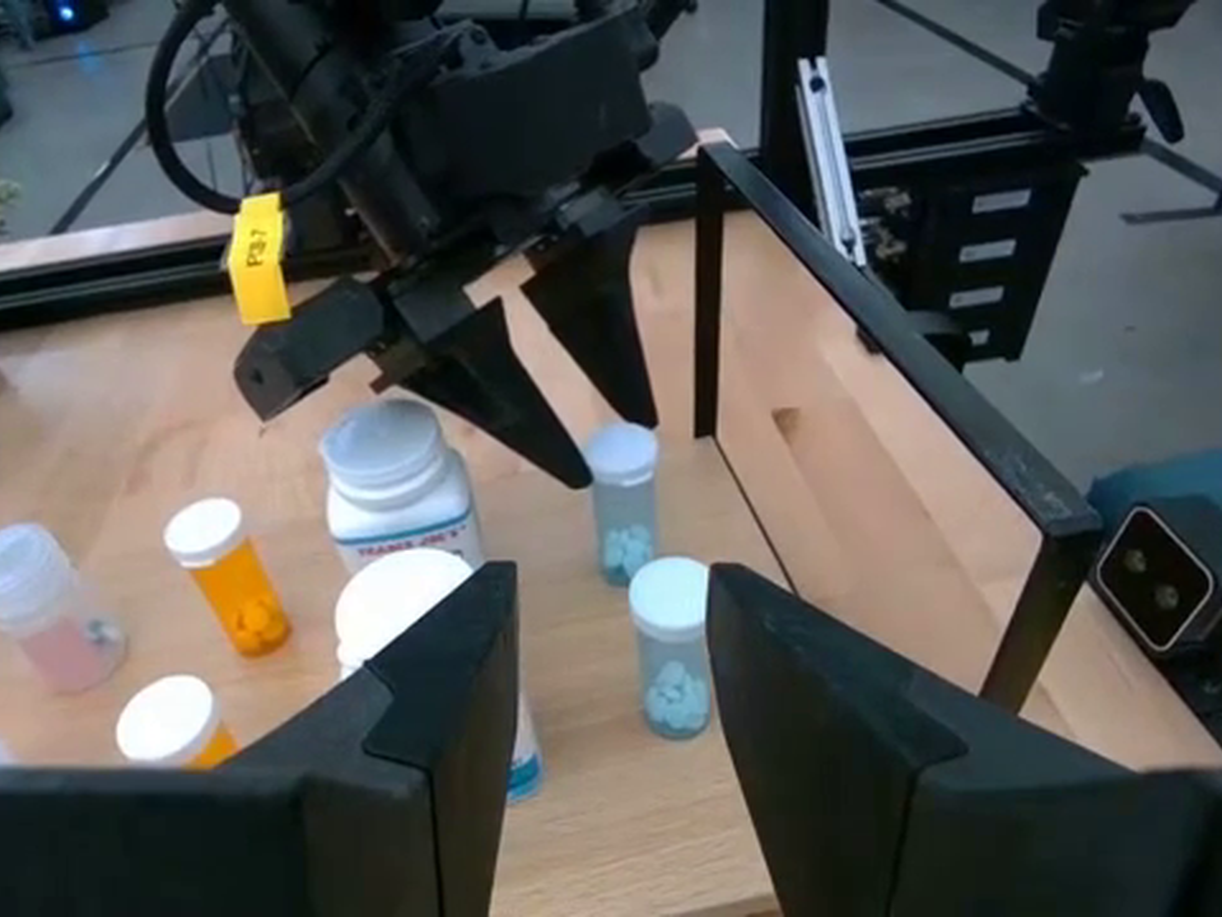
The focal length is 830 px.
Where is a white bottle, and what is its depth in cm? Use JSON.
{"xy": [400, 482], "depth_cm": 26.6}
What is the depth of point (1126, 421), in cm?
175.4
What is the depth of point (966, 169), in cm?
65.1
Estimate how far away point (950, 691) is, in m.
0.070
